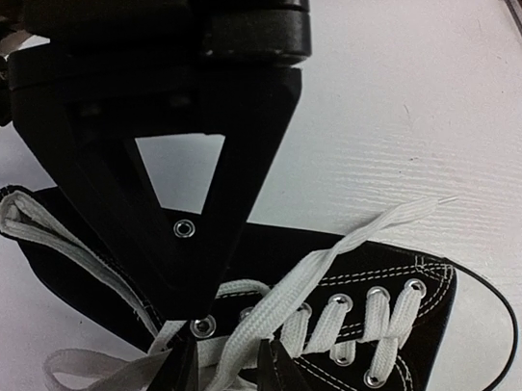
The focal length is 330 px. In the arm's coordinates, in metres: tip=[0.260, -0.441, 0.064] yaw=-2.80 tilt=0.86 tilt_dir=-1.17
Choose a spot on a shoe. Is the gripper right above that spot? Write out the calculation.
Shoe: pixel (397, 334)
Spot straight below the gripper: (232, 350)
Offset right in the picture ≈ 0.061 m
Offset up in the picture ≈ 0.001 m
Picture right, in the arm's axes = (cos(yaw), sin(yaw)) = (cos(-2.80), sin(-2.80)) = (-0.942, -0.335)
Picture up, in the arm's axes = (-sin(yaw), cos(yaw)) = (0.335, -0.942)
Move = offset right * picture right + offset up * picture up = 0.061 * (-0.942, -0.335) + 0.001 * (0.335, -0.942) = (-0.057, -0.021) m
Target = tip + move = (0.260, -0.441) + (-0.057, -0.021) = (0.203, -0.462) m
Distance to move = sqrt((-0.057)^2 + (-0.021)^2) = 0.061 m
Lined up (within 0.02 m)? 0.061 >= 0.02, so no
